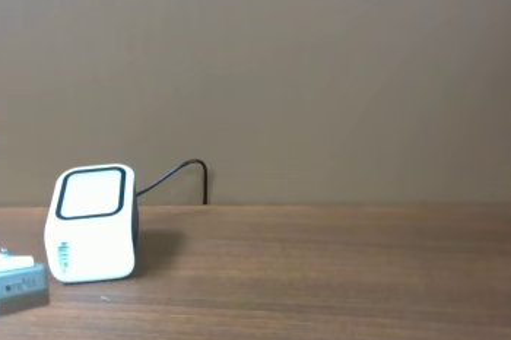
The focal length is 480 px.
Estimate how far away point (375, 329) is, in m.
0.391
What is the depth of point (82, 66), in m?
0.595
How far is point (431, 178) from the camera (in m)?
0.585
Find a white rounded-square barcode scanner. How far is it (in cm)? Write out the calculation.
Pixel: (92, 221)
Endpoints: (45, 223), (137, 223)
Apparent size = 137 - 45 = 92 px
Actual size ≈ 9.4 cm
Distance from the camera = focal length * actual size / apparent size = 480 * 9.4 / 92 = 49.0 cm
